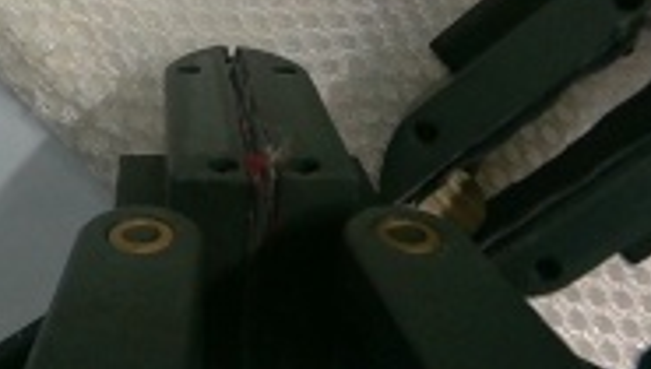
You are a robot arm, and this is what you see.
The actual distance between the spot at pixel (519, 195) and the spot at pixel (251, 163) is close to 2.0 inches.
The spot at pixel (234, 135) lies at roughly 3.2 inches from the camera.
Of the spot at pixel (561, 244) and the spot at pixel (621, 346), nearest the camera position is the spot at pixel (561, 244).
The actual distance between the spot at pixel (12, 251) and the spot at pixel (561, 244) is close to 2.9 inches.
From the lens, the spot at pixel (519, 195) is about 4.6 inches away.
